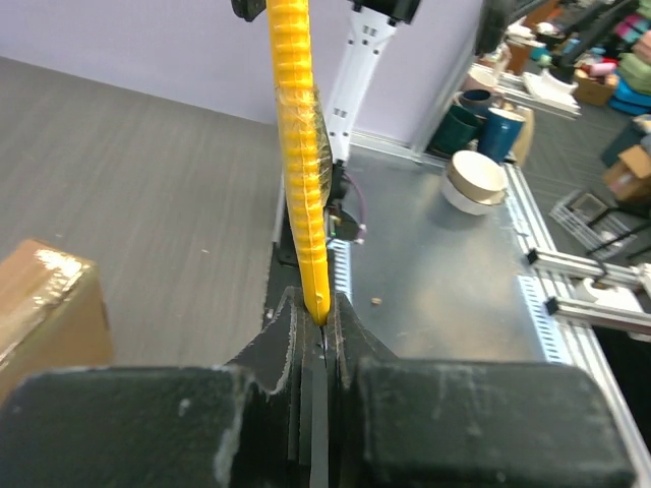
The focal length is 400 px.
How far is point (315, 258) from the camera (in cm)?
11.7
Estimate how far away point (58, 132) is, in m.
0.65
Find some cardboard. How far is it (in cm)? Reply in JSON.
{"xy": [591, 92], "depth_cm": 417.7}
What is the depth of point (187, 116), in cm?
77.2
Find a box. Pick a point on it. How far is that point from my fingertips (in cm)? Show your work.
Where the fingertips would meet: pixel (317, 295), depth ~ 14.9 cm
Box: pixel (627, 178), depth ~ 301.9 cm
Forward = object depth - fingertip depth = 301.9 - 14.9 = 287.0 cm
Right of the fingertips ~ 230.3 cm
Down from the fingertips ~ -53.7 cm
Straight-line distance = sqrt(forward**2 + right**2 + down**2) = sqrt(287.0**2 + 230.3**2 + (-53.7)**2) = 371.9 cm
